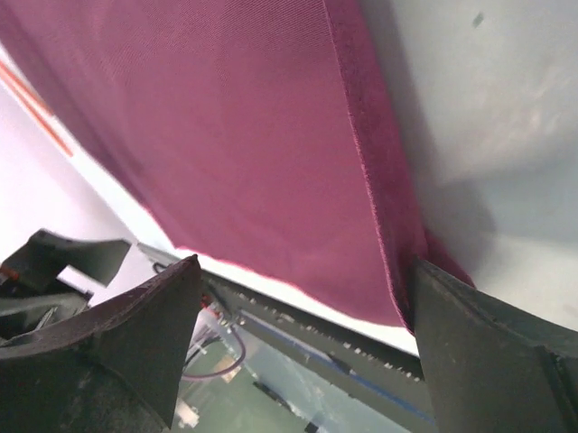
Identify the one closer to the camera: pixel (x=60, y=395) or pixel (x=480, y=98). Reply in plain English.
Answer:
Depth-wise, of pixel (x=60, y=395) and pixel (x=480, y=98), the nearer is pixel (x=60, y=395).
Which is nearest the camera out of pixel (x=308, y=329) and pixel (x=70, y=152)? Reply in plain English.
Answer:
Between pixel (x=70, y=152) and pixel (x=308, y=329), the nearer to the camera turns out to be pixel (x=308, y=329).
Distance of pixel (x=476, y=152) from camera < 0.06m?
Answer:
no
What is the depth value of pixel (x=550, y=127)? Reply in plain English.
Answer:
The camera sees pixel (x=550, y=127) at a depth of 0.097m.
Tell me the distance from the viewpoint to pixel (x=431, y=330). Reply in plain English.
Answer:
Relative to the camera, pixel (x=431, y=330) sits at a depth of 0.116m.
Give an estimate of the distance between pixel (x=431, y=330) and pixel (x=476, y=152). Reply in plain English.
Answer:
The distance of pixel (x=431, y=330) from pixel (x=476, y=152) is about 0.057m.
In the actual world, pixel (x=550, y=127) is how far from pixel (x=70, y=152)? Reply in plain English.
Answer:
Measured in 3D, the distance from pixel (x=550, y=127) to pixel (x=70, y=152) is 0.715m.
